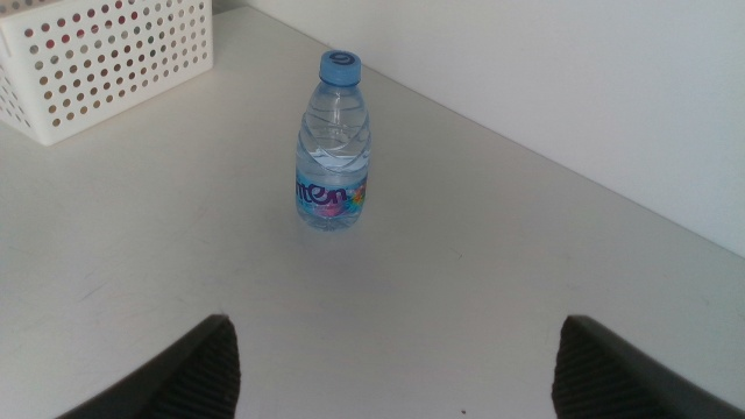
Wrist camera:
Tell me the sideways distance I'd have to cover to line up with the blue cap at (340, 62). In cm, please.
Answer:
About 3.3cm to the left.
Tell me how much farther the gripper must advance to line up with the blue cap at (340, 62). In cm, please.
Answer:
Around 32.4cm forward.
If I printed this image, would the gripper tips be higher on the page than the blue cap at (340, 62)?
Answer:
No.
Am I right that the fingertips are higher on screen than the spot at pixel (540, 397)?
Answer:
Yes.
